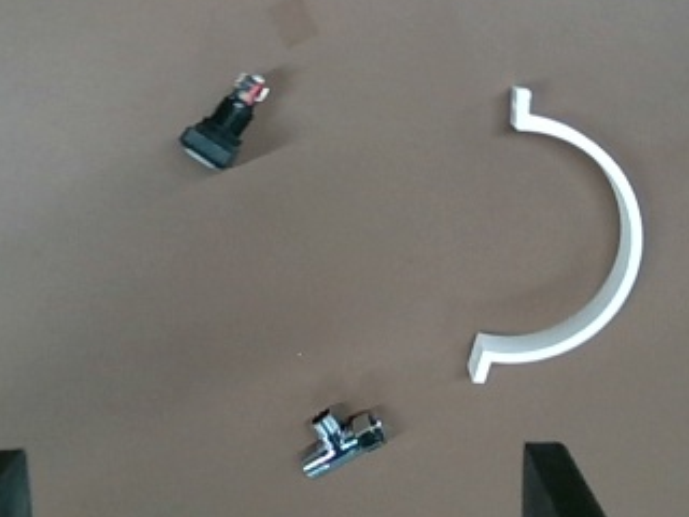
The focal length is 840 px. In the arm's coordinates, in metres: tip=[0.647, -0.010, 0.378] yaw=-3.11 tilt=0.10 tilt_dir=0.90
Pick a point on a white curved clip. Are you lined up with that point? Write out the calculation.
White curved clip: at (535, 345)
Spot straight below the gripper: (357, 147)
Error right in the image ≈ 0.114 m
Error up in the image ≈ -0.130 m
Image right, in the arm's axes = (cos(yaw), sin(yaw)) = (cos(-3.11), sin(-3.11)) = (-1.000, -0.032)
Image up, in the arm's axes = (-sin(yaw), cos(yaw)) = (0.032, -1.000)
Move = error right × image right + error up × image up = 0.114 × (-1.000, -0.032) + (-0.130) × (0.032, -1.000) = (-0.118, 0.126) m
Target = tip + move = (0.647, -0.010) + (-0.118, 0.126) = (0.529, 0.116) m
Distance to move = √((-0.118)² + 0.126²) = 0.173 m
Lined up (within 0.02 m)? 0.173 ≥ 0.02, so no
